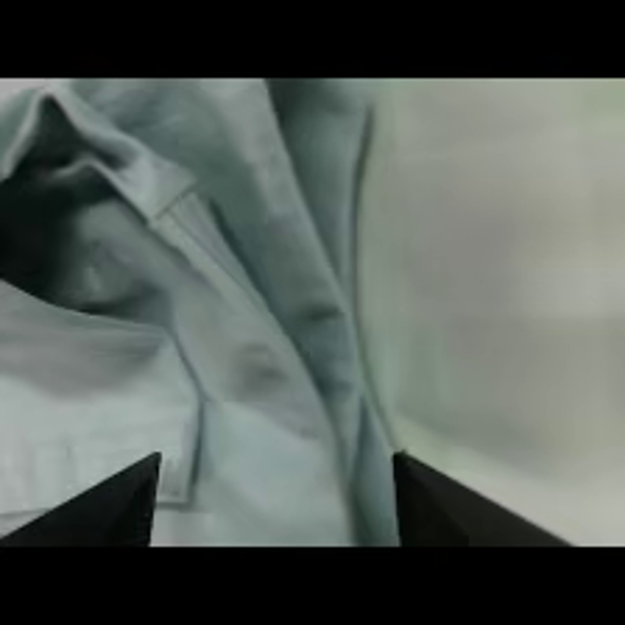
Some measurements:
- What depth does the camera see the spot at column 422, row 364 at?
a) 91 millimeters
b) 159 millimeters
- b)
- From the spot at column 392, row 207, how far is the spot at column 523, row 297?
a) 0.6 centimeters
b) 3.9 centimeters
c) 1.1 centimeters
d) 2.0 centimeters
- b)
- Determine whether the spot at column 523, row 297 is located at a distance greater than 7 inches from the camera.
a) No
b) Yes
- a)
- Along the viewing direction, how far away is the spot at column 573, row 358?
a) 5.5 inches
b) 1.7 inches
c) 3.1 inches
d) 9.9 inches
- a)
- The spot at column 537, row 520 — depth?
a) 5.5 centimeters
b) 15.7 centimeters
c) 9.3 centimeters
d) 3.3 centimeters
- b)
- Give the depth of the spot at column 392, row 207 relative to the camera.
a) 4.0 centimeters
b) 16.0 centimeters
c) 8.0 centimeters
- b)
